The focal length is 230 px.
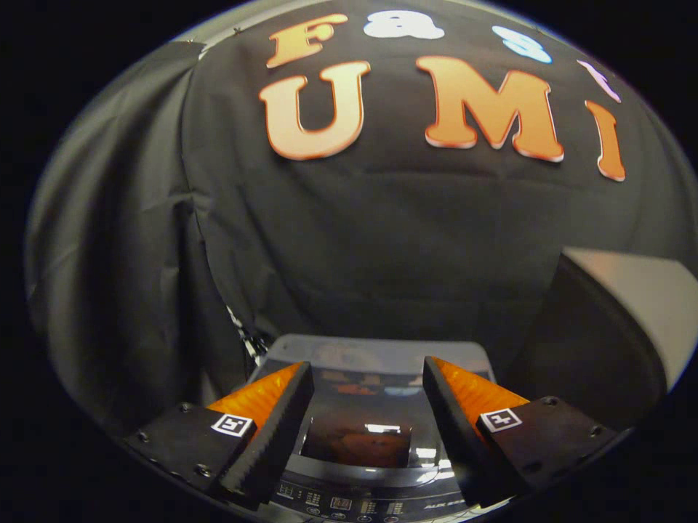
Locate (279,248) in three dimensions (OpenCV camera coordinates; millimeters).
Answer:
(-212, -47, 692)

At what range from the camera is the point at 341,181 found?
1.800 feet

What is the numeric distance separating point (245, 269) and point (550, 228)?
3.025 ft

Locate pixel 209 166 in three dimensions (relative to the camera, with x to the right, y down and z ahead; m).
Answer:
(-0.427, -0.327, 0.557)

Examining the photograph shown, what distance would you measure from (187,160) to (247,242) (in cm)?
37.9

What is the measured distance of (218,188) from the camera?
593 mm

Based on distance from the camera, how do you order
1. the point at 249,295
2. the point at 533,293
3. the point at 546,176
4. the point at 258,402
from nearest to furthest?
the point at 258,402, the point at 546,176, the point at 533,293, the point at 249,295

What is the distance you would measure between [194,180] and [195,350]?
58.4 cm

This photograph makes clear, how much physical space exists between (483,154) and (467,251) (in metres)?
0.282

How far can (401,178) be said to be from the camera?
0.504 metres

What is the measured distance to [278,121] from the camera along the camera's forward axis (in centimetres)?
50.3

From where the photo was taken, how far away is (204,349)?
59.6 cm

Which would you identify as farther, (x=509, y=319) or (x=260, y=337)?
(x=260, y=337)

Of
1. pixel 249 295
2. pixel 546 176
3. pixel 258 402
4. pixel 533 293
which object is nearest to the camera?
pixel 258 402

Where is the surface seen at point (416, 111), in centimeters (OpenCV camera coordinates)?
(14.5, -39.6, 41.0)

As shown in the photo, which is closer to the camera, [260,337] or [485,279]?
[485,279]

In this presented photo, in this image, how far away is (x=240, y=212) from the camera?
2.166 ft

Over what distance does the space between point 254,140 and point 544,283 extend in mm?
962

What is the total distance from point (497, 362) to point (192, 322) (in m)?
1.048

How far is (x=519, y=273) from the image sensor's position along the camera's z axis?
1.671 ft

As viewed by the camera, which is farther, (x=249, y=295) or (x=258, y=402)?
(x=249, y=295)

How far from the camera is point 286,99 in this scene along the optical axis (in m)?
0.464

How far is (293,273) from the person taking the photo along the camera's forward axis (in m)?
0.717
